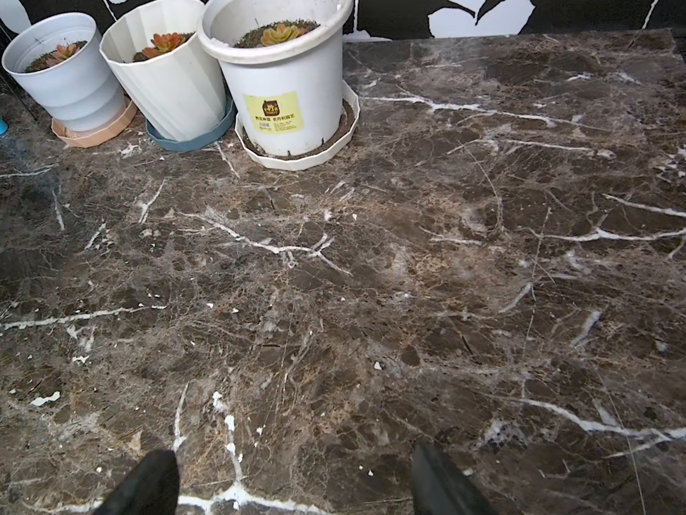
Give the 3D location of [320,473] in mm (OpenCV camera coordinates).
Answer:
(-20, 160, 286)

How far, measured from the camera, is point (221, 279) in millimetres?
376

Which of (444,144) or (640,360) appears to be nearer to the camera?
(640,360)

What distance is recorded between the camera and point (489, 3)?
0.557 meters

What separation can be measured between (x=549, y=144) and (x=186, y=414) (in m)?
0.473

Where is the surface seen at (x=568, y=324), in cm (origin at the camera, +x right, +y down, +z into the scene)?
(19.0, 5.4, 34.3)

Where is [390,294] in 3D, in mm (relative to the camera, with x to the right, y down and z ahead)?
(43, 34, 361)

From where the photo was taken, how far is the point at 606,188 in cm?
41.5

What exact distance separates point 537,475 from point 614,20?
586 mm

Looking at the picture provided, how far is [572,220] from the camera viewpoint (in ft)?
1.303

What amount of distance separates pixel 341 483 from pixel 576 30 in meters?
0.647

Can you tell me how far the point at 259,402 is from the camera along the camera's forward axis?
0.313m

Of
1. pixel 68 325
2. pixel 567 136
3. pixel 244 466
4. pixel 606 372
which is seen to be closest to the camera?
pixel 244 466

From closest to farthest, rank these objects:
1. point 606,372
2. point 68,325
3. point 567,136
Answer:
point 606,372 → point 68,325 → point 567,136

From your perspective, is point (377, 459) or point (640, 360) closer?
point (377, 459)

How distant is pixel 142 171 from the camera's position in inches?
18.33

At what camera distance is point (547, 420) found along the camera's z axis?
30.5cm

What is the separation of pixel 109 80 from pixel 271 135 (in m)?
0.266

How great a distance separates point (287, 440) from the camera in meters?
0.298

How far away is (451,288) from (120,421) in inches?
13.10

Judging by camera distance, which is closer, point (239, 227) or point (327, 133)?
point (239, 227)

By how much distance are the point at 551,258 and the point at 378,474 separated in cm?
24.7

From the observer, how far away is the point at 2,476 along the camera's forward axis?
282mm
